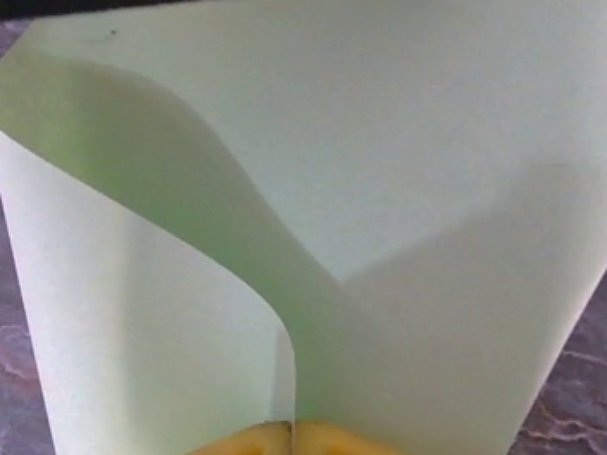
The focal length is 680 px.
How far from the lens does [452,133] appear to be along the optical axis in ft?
0.29

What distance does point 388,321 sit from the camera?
0.302 feet

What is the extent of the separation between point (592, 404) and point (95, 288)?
2.92 inches

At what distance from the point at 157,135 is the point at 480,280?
5.4 cm

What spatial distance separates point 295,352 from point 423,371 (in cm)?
1.8

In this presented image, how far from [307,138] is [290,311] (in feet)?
0.08

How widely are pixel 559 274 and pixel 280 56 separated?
4.9 centimetres

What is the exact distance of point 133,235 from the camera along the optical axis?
106 mm

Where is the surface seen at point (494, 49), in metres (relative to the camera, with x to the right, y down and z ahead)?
(0.025, -0.023, 0.087)

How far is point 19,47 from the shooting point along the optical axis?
0.12 meters

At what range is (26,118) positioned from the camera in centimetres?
11.5

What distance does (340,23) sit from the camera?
0.09m

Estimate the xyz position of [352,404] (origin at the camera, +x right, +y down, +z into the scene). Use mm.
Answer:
(7, 24, 94)

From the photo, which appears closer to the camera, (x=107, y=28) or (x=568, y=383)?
(x=568, y=383)

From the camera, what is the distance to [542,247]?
0.281 ft

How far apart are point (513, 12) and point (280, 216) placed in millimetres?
42

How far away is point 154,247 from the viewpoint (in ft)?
0.34

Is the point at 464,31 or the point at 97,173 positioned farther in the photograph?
the point at 97,173

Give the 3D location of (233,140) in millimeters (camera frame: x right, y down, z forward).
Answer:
(-11, -13, 101)

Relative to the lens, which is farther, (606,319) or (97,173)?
(97,173)

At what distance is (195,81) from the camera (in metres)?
0.10
